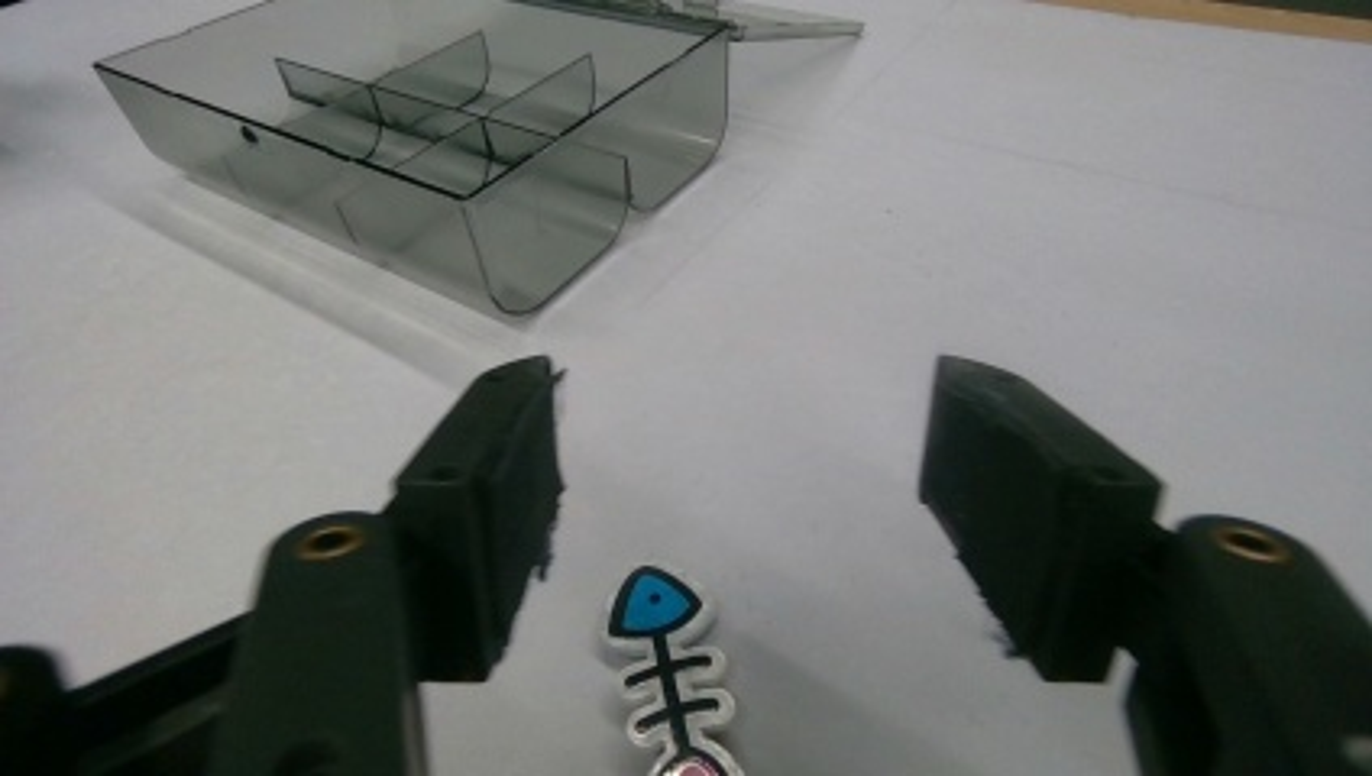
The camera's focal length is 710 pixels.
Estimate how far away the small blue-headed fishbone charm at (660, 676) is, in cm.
13.0
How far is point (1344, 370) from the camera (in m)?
0.173
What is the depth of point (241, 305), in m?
0.214
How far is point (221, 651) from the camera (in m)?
0.064
